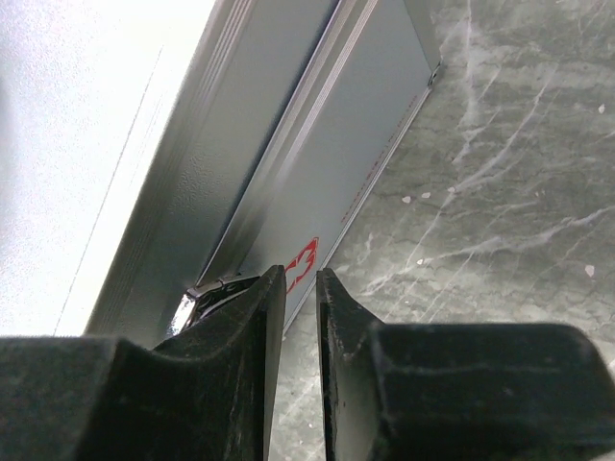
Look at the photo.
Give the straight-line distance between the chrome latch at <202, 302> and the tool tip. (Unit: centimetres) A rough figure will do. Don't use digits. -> five centimetres
